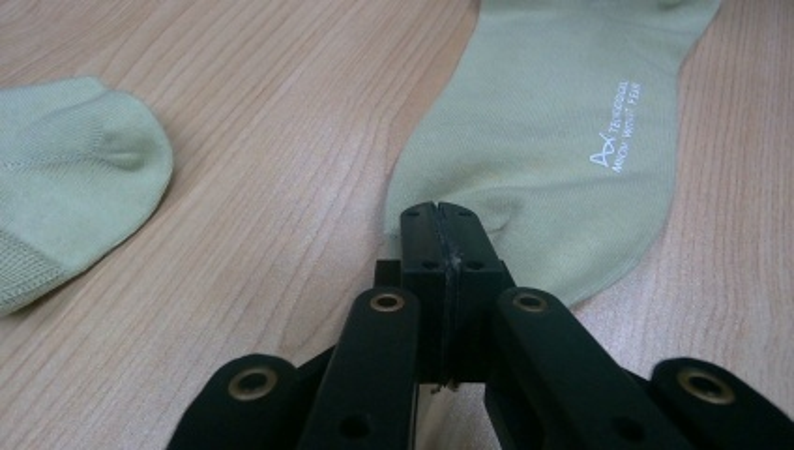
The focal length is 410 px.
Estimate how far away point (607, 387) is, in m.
0.052
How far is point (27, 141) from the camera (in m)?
0.124
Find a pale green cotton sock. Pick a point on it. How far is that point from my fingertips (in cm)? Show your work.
Where the fingertips would meet: pixel (431, 252), depth: about 11.4 cm
Pale green cotton sock: pixel (542, 147), depth: about 11.9 cm
Forward = object depth - fingertip depth = 11.9 - 11.4 = 0.5 cm
Right of the fingertips: about 3.3 cm
Down from the fingertips: about -3.0 cm
Total distance = sqrt(forward^2 + right^2 + down^2) = sqrt(0.5^2 + 3.3^2 + (-3.0)^2) = 4.5 cm
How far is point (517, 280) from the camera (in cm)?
9.4
